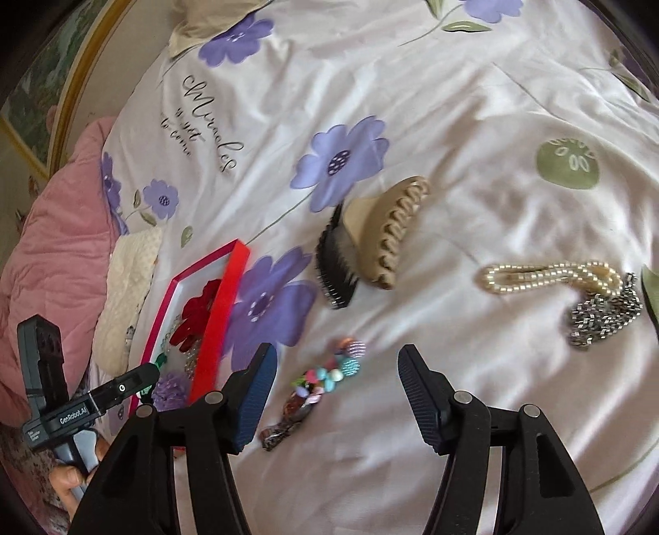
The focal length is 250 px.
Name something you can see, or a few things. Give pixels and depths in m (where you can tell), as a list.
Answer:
- pink quilt [50, 247]
- colourful bead bracelet [325, 379]
- pearl clip [548, 276]: 0.123 m
- black comb clip [336, 268]: 0.224 m
- box [214, 313]: 0.275 m
- cream pillow [124, 296]: 0.522 m

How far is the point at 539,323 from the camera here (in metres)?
0.12

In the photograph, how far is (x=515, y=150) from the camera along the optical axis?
0.17 metres

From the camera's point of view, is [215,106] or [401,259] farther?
[215,106]

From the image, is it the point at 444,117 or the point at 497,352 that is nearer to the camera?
the point at 497,352

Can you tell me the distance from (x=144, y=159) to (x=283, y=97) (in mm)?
420

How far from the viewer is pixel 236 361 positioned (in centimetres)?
25.5

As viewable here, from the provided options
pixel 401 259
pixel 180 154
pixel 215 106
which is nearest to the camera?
pixel 401 259

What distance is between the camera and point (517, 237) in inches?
5.93

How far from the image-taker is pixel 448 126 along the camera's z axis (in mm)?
239

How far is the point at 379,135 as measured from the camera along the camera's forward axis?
0.30 metres

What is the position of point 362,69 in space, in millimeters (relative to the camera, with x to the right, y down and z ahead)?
(48, -366, 320)

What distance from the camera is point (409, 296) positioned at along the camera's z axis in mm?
182

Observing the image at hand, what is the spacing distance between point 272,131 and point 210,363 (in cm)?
40.4

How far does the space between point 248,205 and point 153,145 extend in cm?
37.1

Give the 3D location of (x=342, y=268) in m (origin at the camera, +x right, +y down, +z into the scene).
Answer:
(0.006, -0.012, 0.219)

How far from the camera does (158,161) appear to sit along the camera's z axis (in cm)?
48.3

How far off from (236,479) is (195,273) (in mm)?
355
